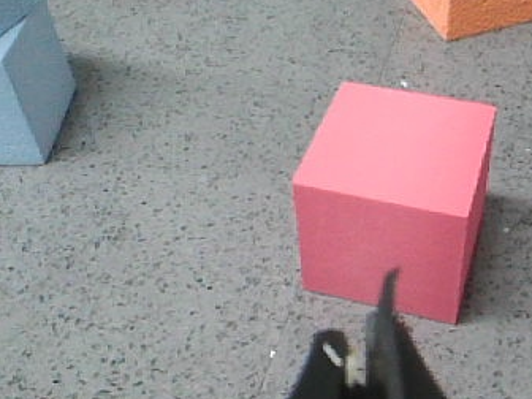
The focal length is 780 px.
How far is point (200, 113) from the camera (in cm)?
39.1
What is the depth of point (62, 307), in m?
0.305
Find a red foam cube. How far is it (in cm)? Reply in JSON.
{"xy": [390, 181], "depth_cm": 26.6}
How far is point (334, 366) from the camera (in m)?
0.099
